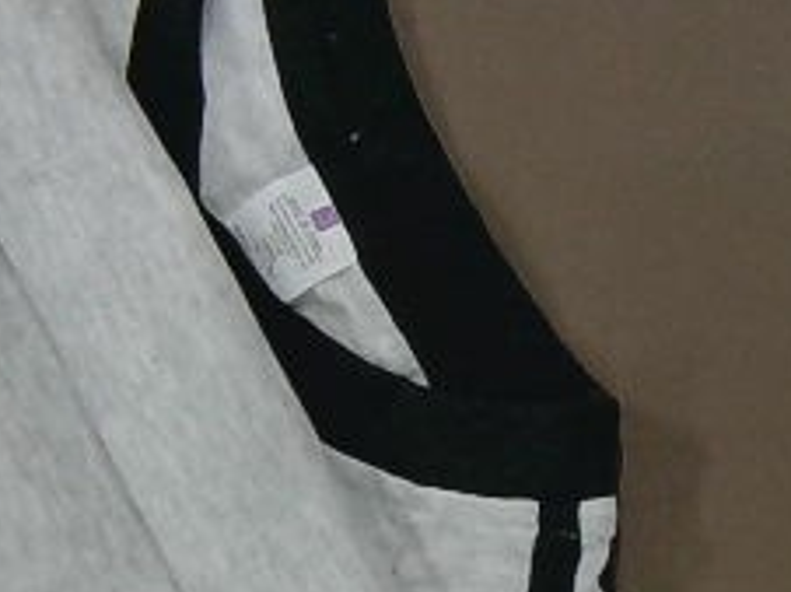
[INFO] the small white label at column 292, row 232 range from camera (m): 0.358
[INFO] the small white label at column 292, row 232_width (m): 0.023
